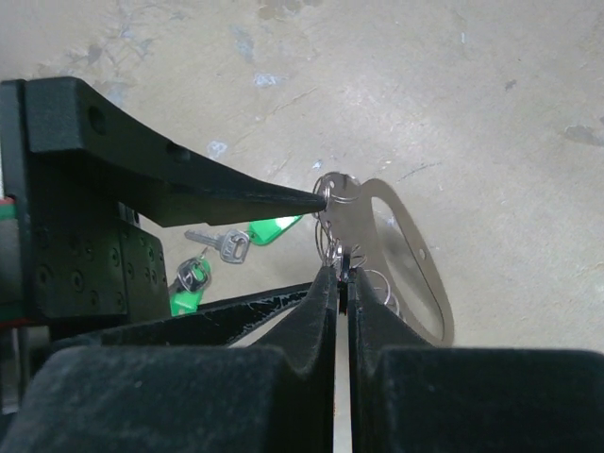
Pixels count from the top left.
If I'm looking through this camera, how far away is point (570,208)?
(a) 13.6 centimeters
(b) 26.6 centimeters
b

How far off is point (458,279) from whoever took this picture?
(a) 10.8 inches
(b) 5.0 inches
a

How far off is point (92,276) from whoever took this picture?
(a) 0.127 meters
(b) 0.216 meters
a

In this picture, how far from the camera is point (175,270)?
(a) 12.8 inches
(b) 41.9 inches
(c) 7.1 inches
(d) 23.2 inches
a

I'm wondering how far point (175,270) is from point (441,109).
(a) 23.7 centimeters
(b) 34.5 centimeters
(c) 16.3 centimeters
a

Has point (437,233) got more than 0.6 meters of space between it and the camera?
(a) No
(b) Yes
a

